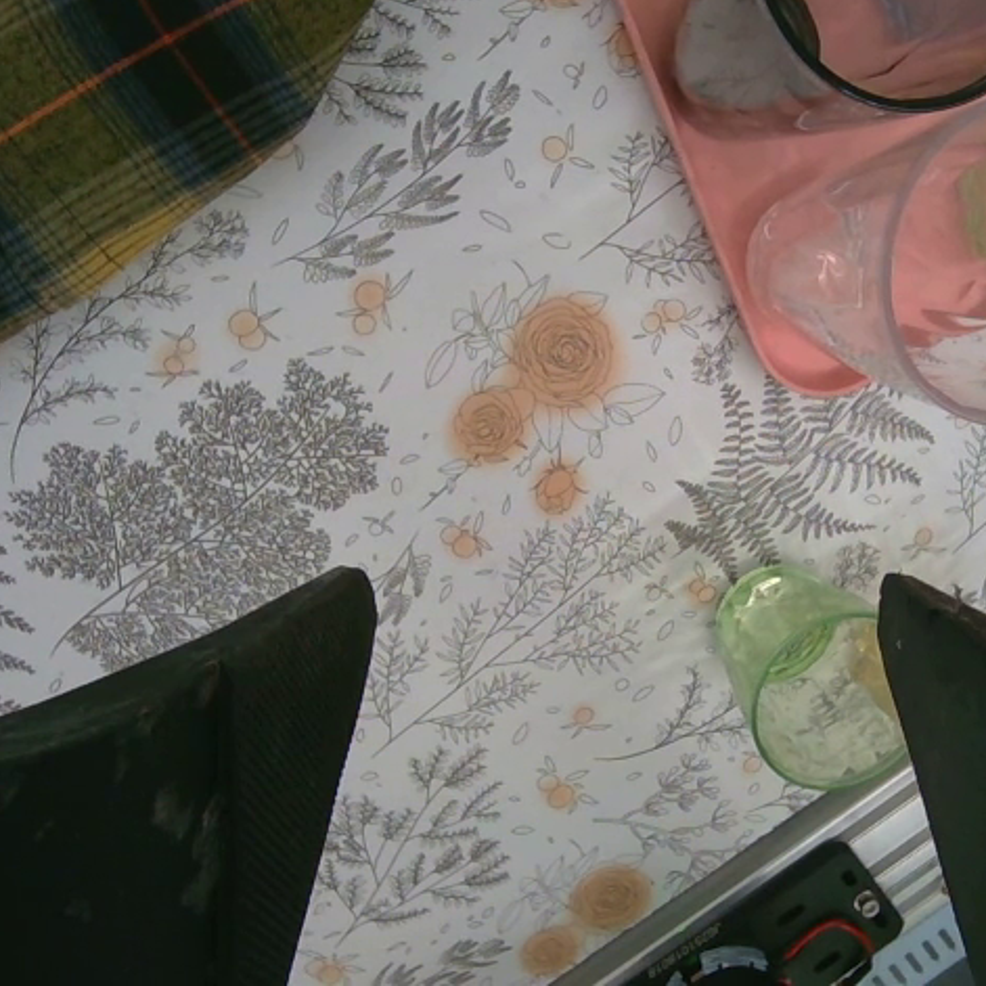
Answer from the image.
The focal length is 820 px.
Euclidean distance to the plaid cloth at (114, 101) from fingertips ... 232 millimeters
